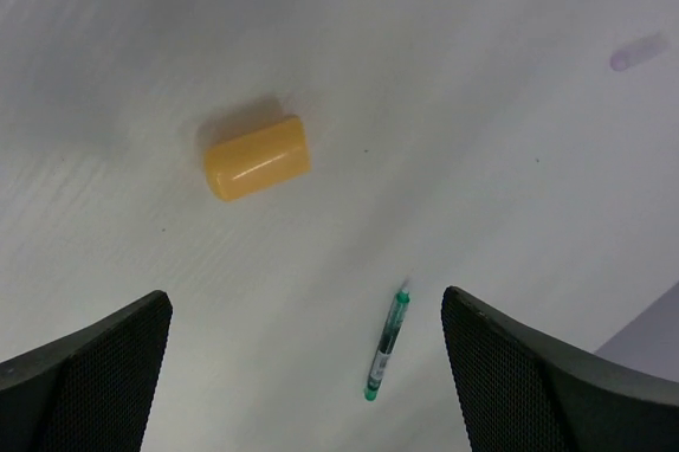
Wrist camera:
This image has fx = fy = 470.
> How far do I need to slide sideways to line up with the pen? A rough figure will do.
right by 62 millimeters
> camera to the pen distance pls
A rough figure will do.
302 millimeters
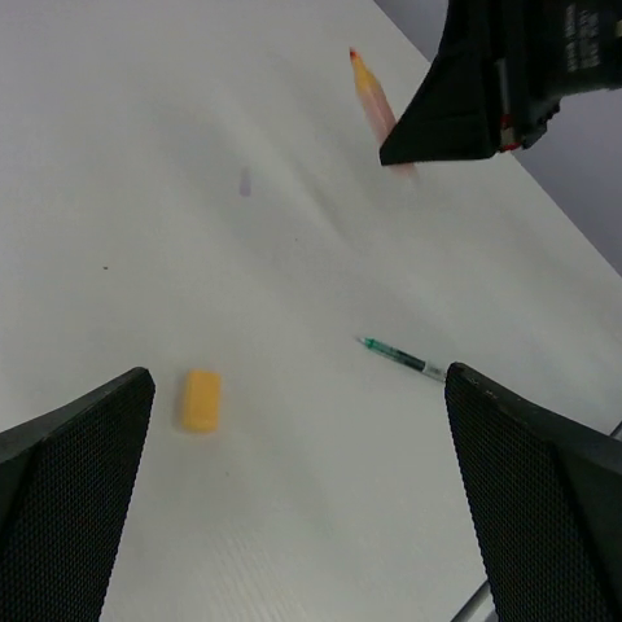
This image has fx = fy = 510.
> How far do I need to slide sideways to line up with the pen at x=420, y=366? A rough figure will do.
right by 106 millimeters
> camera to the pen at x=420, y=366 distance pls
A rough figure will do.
438 millimeters
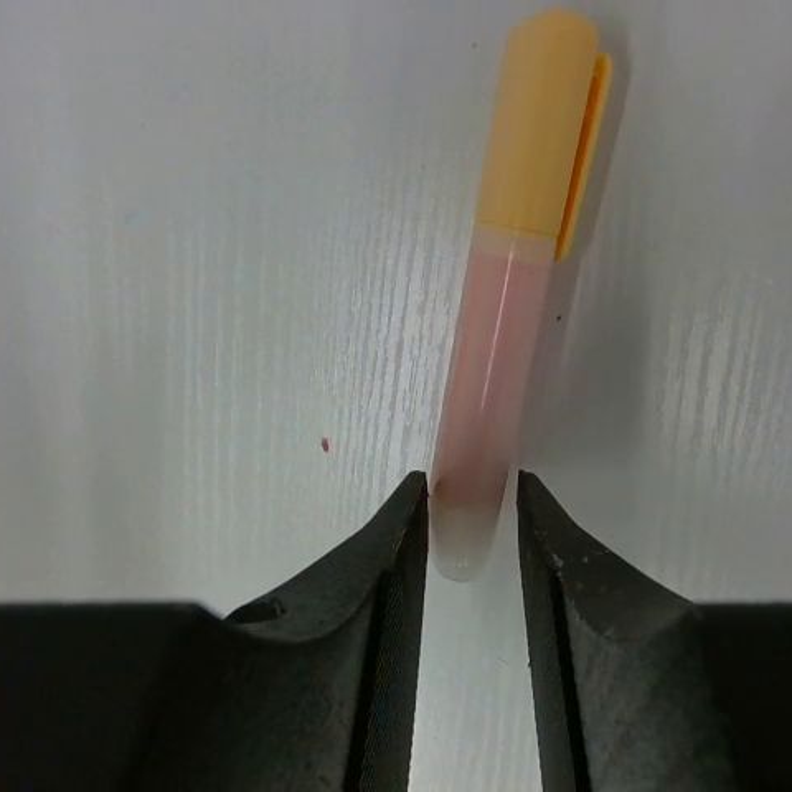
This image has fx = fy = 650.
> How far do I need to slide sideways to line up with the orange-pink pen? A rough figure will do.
right by 16 millimeters
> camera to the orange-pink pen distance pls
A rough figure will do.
121 millimeters
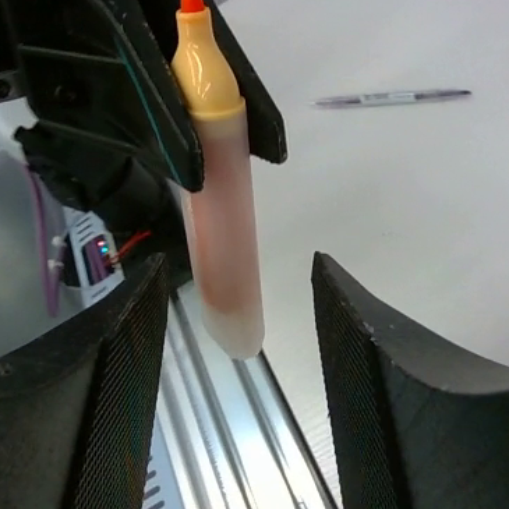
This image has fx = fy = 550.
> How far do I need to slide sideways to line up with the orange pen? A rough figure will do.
left by 5 millimeters
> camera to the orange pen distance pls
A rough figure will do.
132 millimeters
